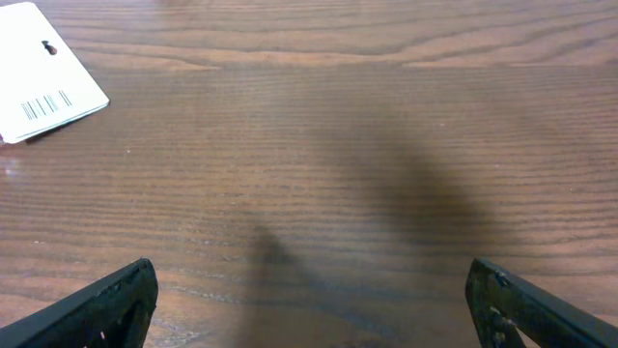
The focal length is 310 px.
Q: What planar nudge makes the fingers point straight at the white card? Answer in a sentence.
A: To line the gripper up with the white card, it should move 189 millimeters left and 29 millimeters up.
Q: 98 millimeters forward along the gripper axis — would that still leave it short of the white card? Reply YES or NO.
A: YES
